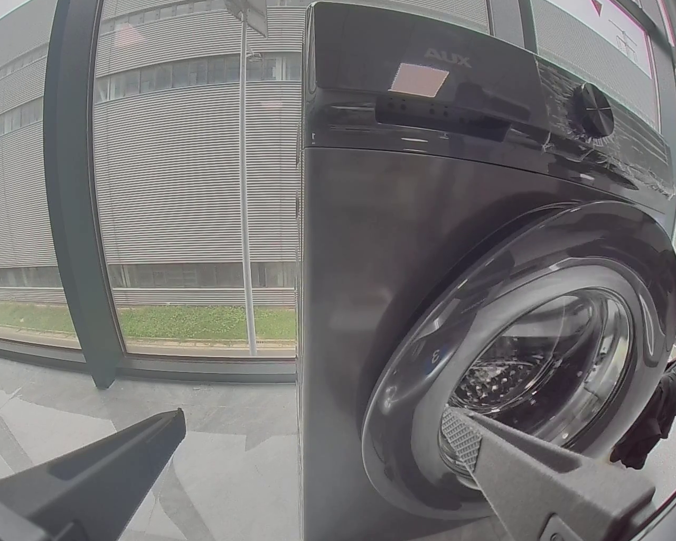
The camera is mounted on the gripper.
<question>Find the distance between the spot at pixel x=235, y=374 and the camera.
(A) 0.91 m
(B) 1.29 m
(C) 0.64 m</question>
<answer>A</answer>
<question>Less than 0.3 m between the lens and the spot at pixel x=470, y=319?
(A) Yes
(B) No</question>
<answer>A</answer>
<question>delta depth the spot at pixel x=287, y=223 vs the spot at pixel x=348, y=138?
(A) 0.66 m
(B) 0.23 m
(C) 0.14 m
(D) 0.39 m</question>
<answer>A</answer>
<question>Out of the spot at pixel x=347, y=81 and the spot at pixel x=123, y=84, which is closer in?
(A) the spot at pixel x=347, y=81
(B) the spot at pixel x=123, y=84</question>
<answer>A</answer>
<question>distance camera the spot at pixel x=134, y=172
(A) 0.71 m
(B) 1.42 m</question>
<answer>A</answer>
